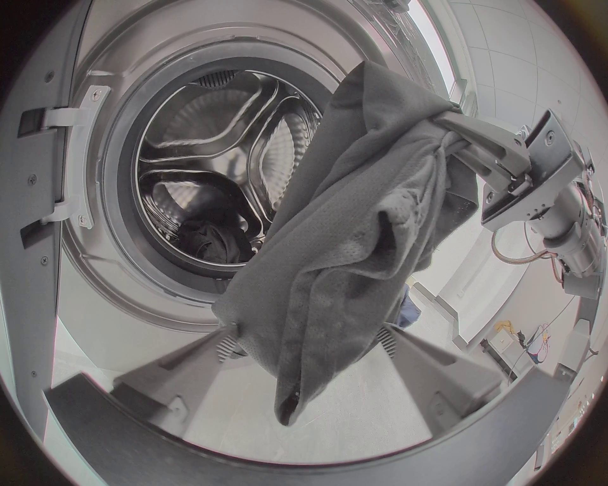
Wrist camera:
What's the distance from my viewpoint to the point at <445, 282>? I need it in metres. Close to 1.673 metres.
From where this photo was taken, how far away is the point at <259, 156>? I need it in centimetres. That's 39.0 centimetres.
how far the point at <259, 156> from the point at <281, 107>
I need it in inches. I get 5.9 inches.
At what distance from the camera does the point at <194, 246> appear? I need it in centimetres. 29.2 centimetres.
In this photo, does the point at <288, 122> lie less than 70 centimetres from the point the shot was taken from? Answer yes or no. yes
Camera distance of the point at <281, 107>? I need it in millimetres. Its depth is about 359 millimetres.
